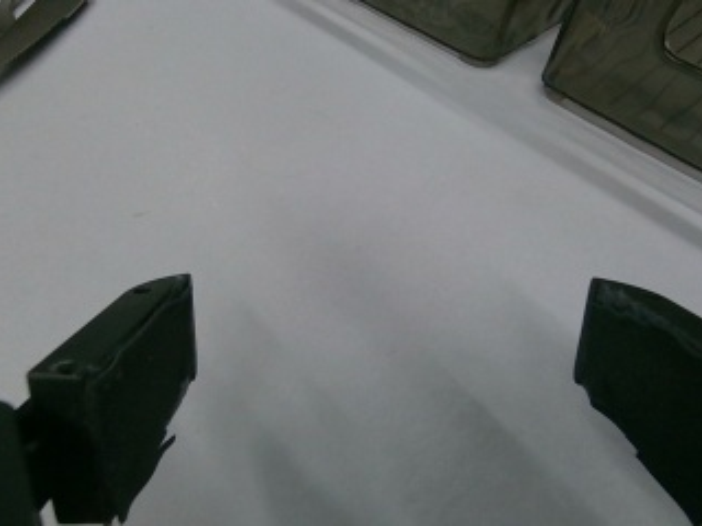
> distance from camera to the spot at (106, 235), in mm?
147 mm
> The spot at (53, 64) — depth, in mm?
202 mm
> what's the real distance the spot at (518, 187) to the spot at (286, 478)
In mm, please.
119 mm
> Tell me the distance between the spot at (661, 97) and the spot at (53, 64). In mm, please.
241 mm
> Estimate the distance that separates the spot at (165, 288) and the spot at (227, 351). In mm, please.
48 mm
